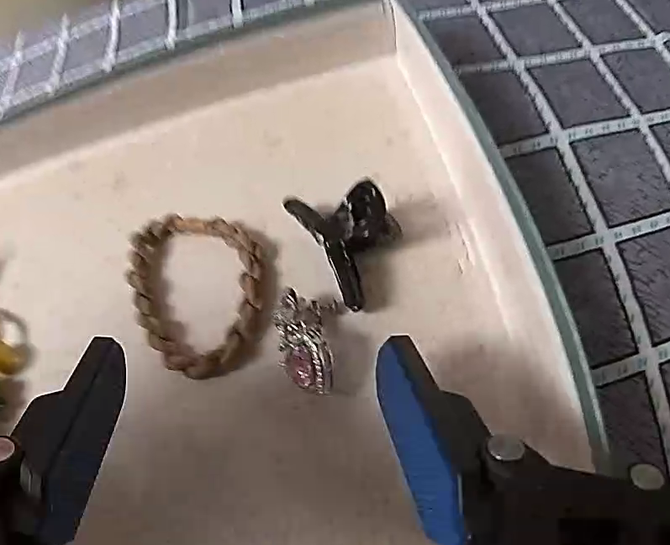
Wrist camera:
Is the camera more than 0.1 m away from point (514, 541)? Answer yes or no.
No
